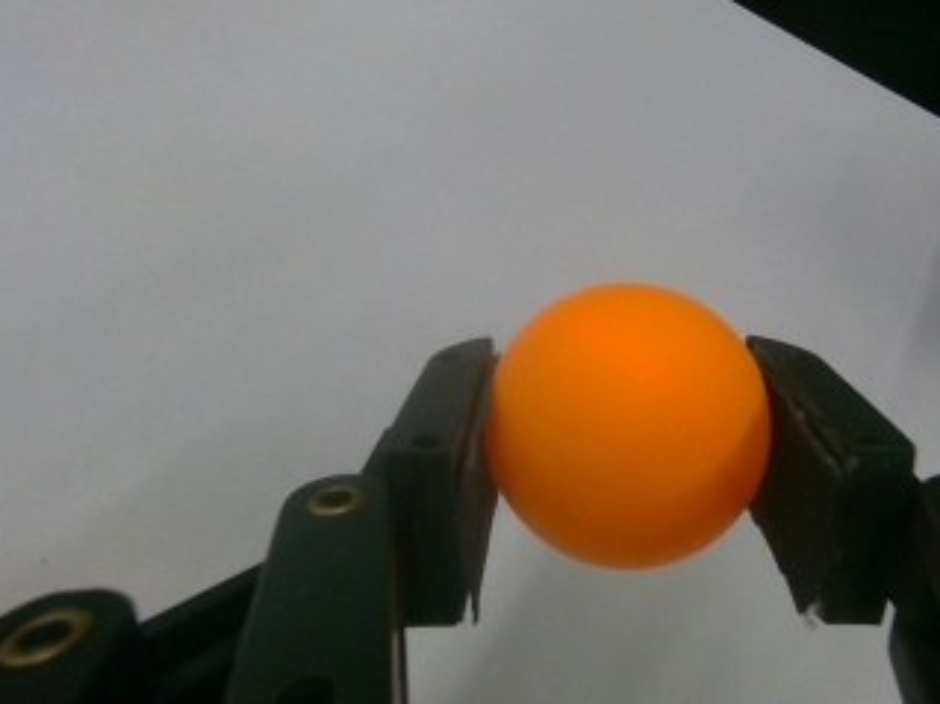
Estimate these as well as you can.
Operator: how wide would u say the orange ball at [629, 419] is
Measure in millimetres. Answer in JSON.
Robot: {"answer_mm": 34}
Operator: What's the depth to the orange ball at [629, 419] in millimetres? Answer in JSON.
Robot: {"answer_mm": 67}
